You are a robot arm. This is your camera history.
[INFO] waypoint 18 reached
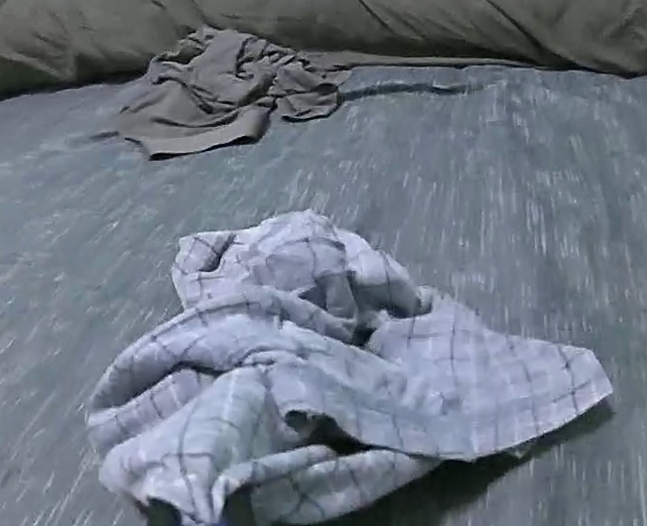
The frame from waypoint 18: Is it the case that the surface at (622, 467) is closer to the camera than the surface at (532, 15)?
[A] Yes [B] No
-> [A]
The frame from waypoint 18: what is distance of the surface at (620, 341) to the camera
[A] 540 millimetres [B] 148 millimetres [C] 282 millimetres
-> [C]
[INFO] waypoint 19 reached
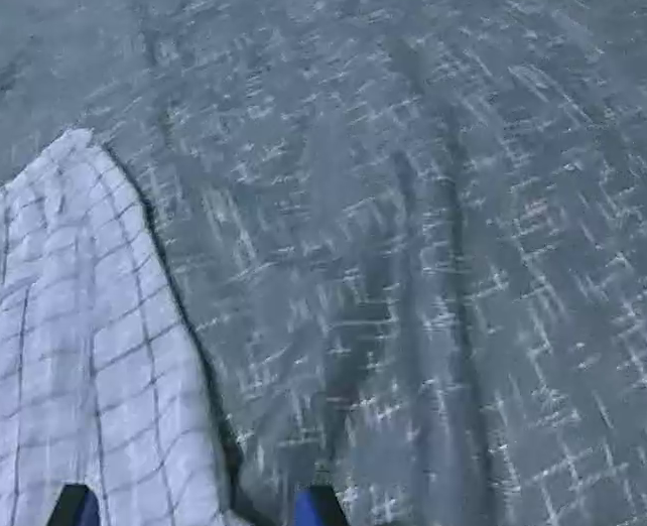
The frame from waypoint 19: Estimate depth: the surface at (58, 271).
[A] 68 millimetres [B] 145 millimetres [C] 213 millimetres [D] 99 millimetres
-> [C]
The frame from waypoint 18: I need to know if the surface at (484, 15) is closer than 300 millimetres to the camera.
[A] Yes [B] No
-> [B]
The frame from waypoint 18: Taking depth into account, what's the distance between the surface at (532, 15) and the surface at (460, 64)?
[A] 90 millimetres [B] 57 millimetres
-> [A]
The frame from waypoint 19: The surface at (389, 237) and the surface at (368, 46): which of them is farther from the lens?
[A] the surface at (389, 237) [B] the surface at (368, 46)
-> [B]
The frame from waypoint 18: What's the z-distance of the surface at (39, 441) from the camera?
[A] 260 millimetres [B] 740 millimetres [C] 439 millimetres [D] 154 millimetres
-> [A]
